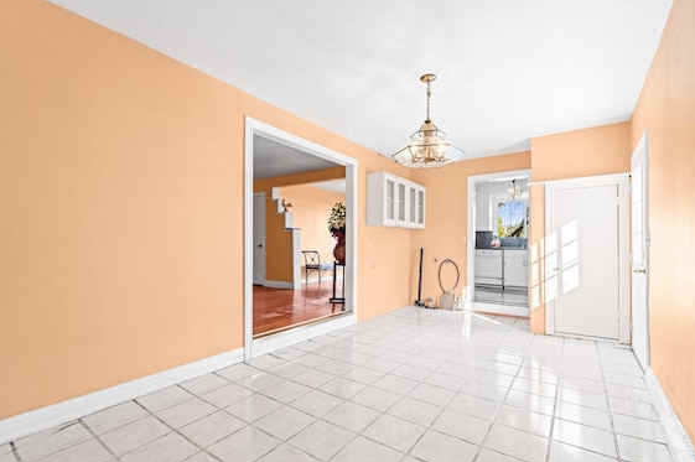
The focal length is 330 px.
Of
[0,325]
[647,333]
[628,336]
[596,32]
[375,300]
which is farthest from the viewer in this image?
[375,300]

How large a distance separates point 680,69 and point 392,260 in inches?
169

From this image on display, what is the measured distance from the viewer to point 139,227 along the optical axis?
2.58 metres

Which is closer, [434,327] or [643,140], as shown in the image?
[643,140]

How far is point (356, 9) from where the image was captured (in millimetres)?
2250

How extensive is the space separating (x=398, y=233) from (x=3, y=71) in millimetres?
5174

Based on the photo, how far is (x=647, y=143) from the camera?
310 cm

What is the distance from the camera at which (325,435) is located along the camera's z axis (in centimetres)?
202

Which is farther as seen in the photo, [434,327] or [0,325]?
[434,327]

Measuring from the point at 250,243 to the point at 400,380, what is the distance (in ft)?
6.47

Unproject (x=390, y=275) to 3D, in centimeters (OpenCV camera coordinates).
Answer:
(77, 80, 585)

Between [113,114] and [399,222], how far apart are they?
4.10 metres

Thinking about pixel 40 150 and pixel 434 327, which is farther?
pixel 434 327

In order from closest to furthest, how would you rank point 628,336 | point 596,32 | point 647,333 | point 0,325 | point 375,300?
point 0,325 → point 596,32 → point 647,333 → point 628,336 → point 375,300

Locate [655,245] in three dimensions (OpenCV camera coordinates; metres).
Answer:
(2.51, 0.13, 2.71)

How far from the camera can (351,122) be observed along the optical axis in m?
4.25

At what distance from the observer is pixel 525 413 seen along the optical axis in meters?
2.33

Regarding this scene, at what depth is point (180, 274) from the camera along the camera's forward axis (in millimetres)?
2819

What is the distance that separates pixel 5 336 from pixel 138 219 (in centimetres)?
103

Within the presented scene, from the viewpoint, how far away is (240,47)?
270 cm

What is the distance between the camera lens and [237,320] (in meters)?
3.27

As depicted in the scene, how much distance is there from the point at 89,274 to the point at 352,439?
6.87 ft

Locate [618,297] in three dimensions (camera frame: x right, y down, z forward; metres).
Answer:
(3.34, 0.83, 4.07)
